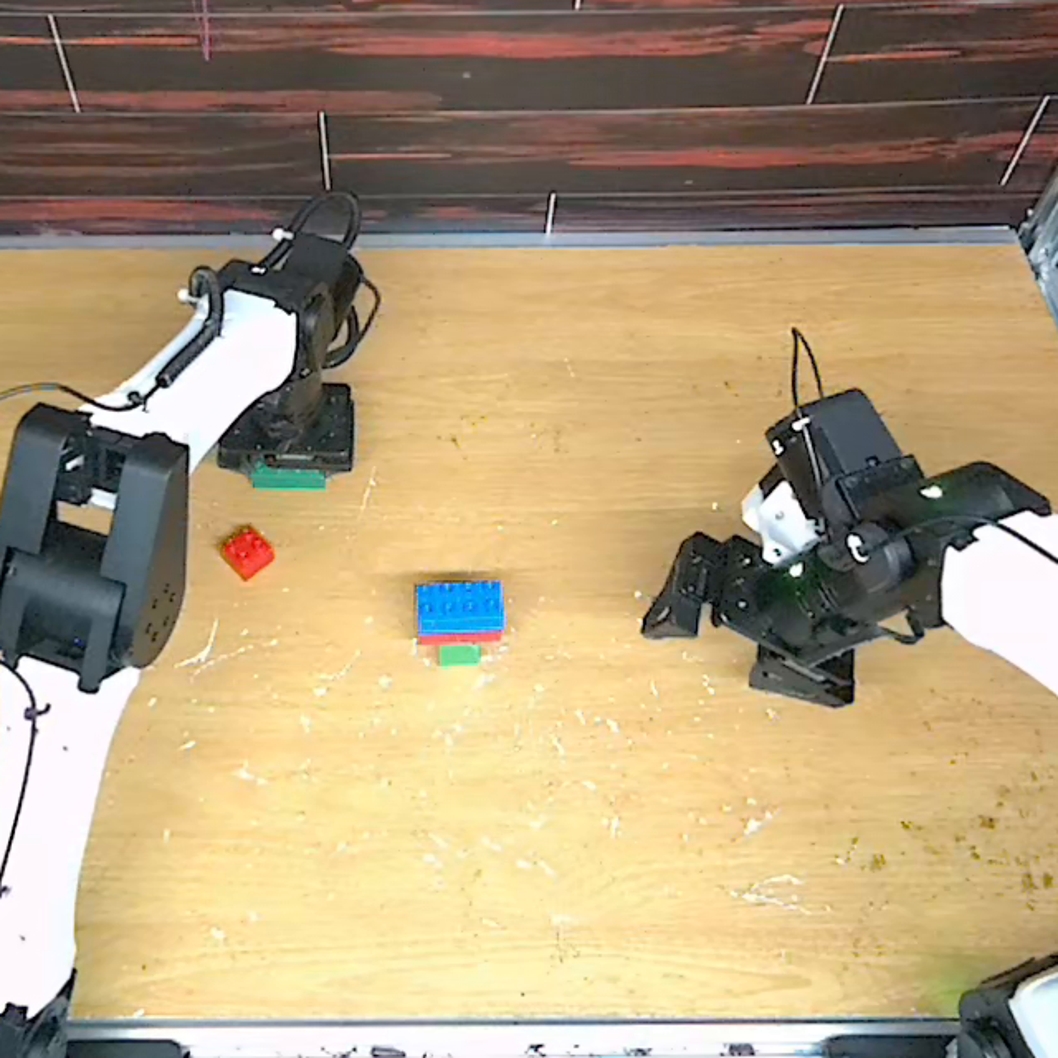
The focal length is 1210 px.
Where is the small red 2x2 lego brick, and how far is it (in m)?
(242, 548), 0.985 m
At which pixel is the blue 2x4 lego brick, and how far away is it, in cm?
(445, 607), 89.0 cm
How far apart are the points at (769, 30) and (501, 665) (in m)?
0.584
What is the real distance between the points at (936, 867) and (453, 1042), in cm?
35.5
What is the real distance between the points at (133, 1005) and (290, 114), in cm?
73.4
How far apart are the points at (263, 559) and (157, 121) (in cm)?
42.2
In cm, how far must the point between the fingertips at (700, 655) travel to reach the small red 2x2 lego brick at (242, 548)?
37.0
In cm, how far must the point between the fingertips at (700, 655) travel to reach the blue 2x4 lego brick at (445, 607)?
18.3
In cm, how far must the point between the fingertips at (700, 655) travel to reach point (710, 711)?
9.3
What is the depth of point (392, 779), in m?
0.885
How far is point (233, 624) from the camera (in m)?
0.968
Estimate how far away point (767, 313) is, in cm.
117.6
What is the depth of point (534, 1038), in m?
0.785
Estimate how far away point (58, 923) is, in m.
0.675
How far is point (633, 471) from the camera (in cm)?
106.3
